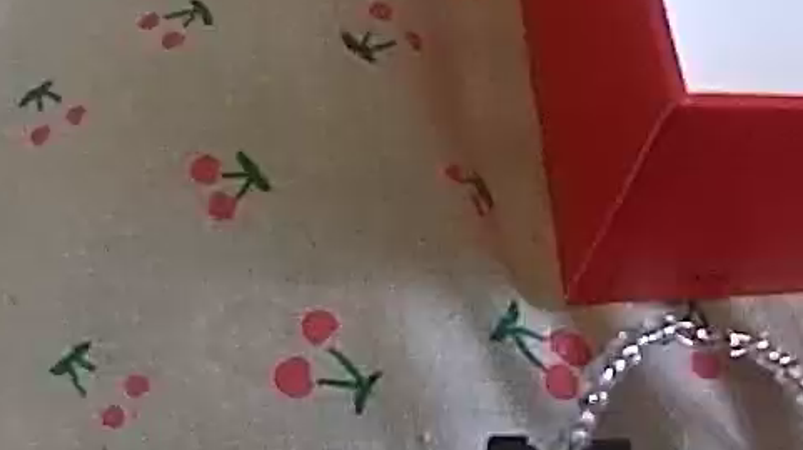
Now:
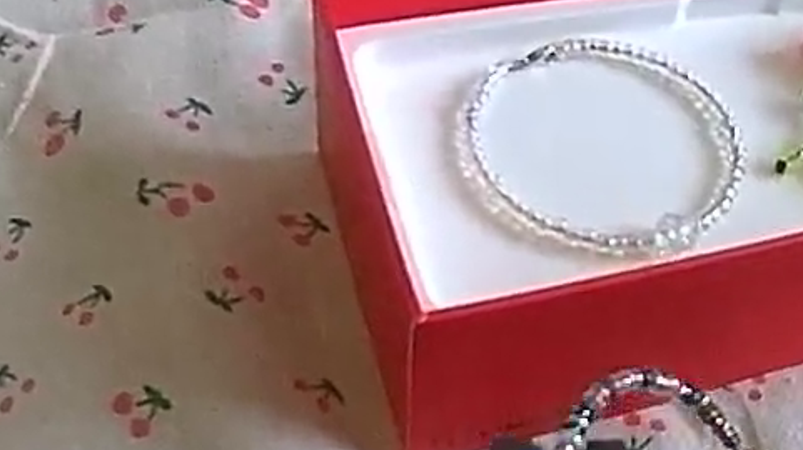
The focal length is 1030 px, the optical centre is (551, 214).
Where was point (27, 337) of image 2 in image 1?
[87, 50]
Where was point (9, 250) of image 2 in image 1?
out of view
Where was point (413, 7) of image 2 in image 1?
out of view
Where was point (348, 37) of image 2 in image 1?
out of view
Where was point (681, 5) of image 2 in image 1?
out of view
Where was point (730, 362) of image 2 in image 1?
out of view
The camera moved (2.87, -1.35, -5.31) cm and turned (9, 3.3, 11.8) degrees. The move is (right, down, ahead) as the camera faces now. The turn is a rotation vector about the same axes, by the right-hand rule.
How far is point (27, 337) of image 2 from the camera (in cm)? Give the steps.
Match in image 1: (87, 50)
Lens distortion: too large to triangulate
Depth ~ 20.5 cm
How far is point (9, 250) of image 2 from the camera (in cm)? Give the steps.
Match in image 1: out of view, so can't triangulate
Depth ~ 21.7 cm
